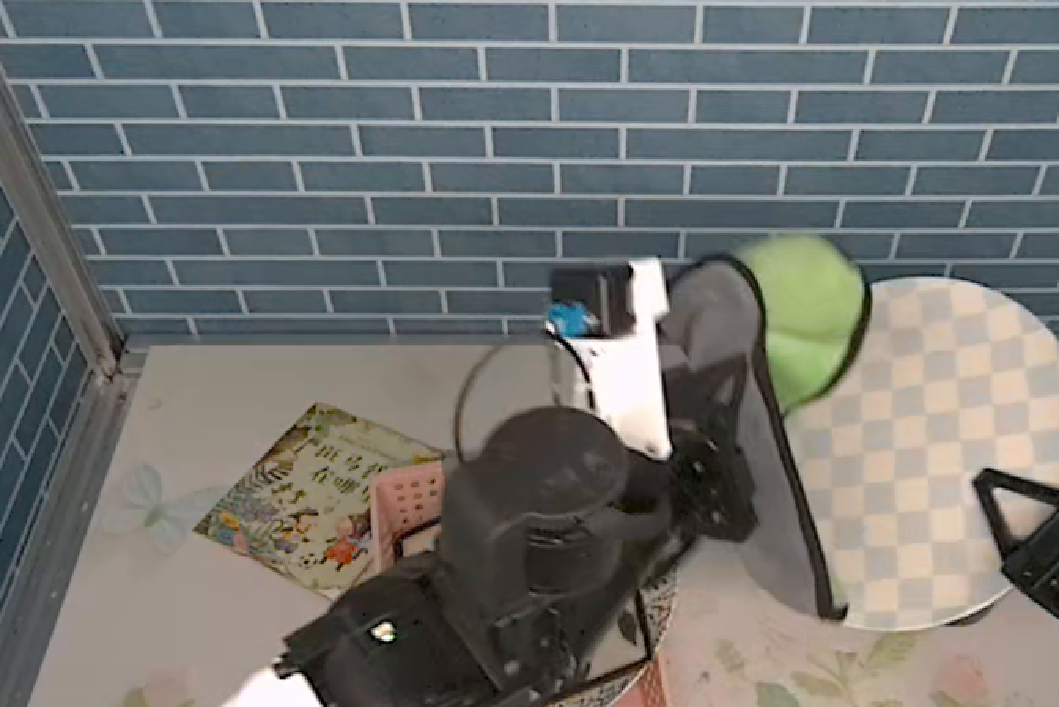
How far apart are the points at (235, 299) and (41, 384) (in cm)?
20.7
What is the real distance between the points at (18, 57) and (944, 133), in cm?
82.9
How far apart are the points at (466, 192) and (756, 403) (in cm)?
58.5
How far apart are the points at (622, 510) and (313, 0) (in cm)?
71.8
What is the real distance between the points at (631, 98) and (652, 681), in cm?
51.3
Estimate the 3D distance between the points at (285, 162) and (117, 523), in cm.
37.5
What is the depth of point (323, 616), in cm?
47.9
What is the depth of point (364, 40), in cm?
100.5
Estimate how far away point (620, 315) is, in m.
0.513
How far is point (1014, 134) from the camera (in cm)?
107.5
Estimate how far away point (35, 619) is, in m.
1.038
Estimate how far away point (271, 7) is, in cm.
96.7
